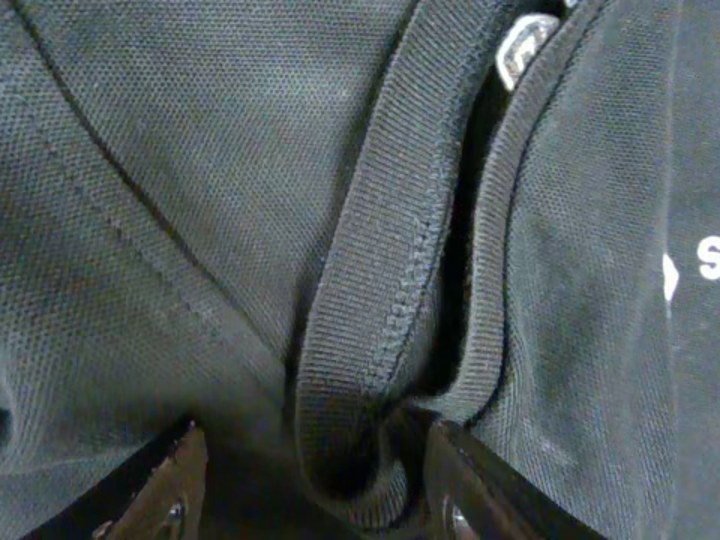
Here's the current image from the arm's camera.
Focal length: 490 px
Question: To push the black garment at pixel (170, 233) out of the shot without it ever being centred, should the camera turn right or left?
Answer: Right

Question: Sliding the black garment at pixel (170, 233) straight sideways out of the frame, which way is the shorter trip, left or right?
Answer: Left

